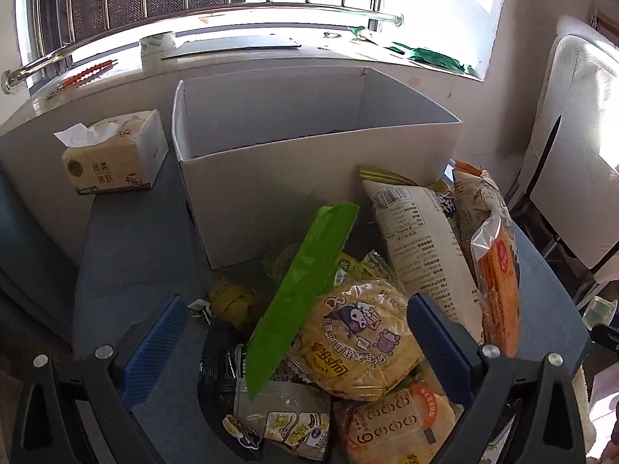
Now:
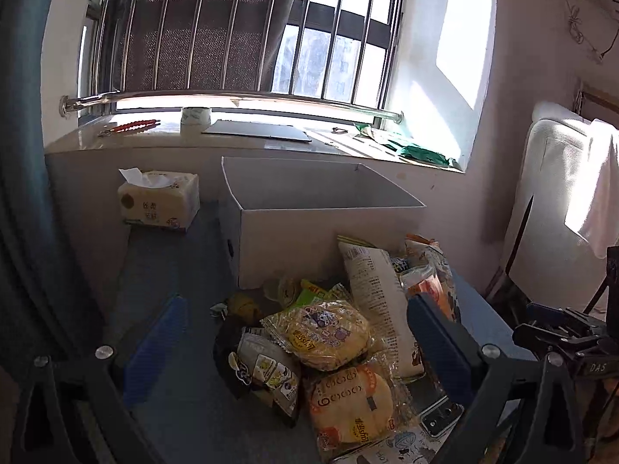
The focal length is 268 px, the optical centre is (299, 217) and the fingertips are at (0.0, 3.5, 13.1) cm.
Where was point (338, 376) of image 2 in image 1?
[384, 403]
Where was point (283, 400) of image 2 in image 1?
[311, 451]
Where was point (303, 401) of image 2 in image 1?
[336, 437]
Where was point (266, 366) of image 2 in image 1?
[283, 423]
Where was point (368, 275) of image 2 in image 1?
[415, 234]
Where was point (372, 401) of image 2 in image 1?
[430, 433]
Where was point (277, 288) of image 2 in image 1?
[278, 260]
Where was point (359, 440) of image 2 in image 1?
out of view
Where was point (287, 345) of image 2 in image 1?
[304, 370]
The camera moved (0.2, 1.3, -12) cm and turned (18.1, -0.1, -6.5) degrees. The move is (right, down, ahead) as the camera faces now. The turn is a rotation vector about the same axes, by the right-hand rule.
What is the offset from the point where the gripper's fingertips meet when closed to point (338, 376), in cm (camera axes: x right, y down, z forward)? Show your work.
In image 1: (384, 403)
Lens distortion: too large to triangulate
Depth by eye ≈ 20.7 cm
Right of the camera ≈ 3.5 cm
Down from the camera ≈ 14.1 cm
From the fingertips = (right, down, depth) - fingertips = (3.5, 14.1, 20.7) - (0.0, 3.5, 13.1) = (3.5, 10.6, 7.6) cm
Would the fingertips close on that exact spot? no
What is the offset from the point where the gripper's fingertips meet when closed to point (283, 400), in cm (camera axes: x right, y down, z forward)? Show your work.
In image 1: (311, 451)
Lens distortion: too large to triangulate
Depth by eye ≈ 18.6 cm
Right of the camera ≈ -1.3 cm
Down from the camera ≈ 15.3 cm
From the fingertips = (right, down, depth) - fingertips = (-1.3, 15.3, 18.6) - (0.0, 3.5, 13.1) = (-1.3, 11.8, 5.5) cm
Would the fingertips close on that exact spot? no
